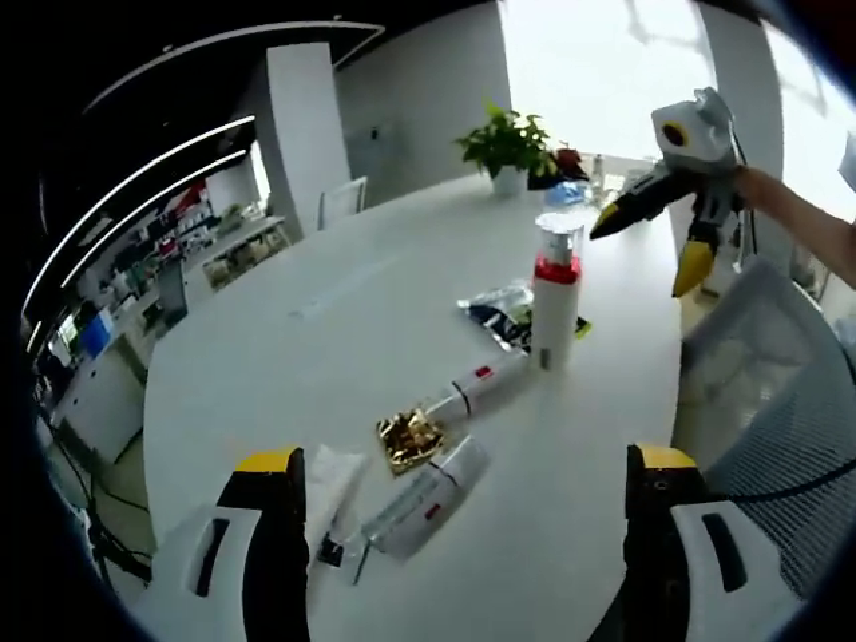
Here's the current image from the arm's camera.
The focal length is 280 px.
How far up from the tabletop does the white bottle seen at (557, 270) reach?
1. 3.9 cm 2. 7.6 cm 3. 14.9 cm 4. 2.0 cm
3

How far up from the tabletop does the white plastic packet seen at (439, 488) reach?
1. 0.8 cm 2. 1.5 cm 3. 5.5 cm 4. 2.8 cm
4

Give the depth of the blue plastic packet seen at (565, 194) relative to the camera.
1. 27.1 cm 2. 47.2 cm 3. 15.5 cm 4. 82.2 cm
4

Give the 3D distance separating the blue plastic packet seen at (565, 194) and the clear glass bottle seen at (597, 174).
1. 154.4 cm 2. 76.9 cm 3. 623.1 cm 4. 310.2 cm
2

